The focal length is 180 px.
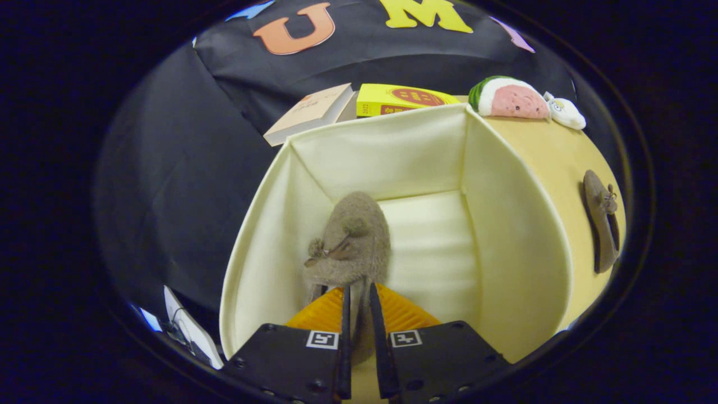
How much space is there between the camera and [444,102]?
327mm

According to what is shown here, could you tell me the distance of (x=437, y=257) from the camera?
18.0 centimetres

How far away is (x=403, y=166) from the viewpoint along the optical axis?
0.636 ft

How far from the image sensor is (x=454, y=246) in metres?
0.180

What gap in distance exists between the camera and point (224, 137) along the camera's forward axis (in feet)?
1.890

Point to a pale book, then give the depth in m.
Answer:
(311, 112), 0.325 m

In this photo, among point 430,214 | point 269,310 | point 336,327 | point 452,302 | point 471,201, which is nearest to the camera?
point 336,327

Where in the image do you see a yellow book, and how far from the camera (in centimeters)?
(401,100), 31.0 centimeters

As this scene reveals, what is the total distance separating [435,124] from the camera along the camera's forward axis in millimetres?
143

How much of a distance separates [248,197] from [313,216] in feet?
2.500

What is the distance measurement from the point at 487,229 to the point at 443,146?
105 millimetres

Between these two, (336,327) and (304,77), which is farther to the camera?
(304,77)

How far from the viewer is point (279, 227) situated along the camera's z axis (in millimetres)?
145

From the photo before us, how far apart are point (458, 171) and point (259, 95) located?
851mm

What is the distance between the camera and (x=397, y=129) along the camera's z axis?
154 millimetres

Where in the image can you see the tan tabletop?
(555, 163)

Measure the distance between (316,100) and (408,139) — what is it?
37.6cm

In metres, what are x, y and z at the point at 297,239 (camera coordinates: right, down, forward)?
(-0.066, 0.039, 0.168)

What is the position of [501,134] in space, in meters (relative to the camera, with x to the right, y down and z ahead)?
(0.315, -0.185, 0.292)

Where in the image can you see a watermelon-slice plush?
(510, 98)

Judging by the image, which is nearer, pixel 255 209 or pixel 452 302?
pixel 255 209

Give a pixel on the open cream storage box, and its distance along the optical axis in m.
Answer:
(505,224), 0.107 m

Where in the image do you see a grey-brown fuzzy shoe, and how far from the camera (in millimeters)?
(350, 241), 171 millimeters
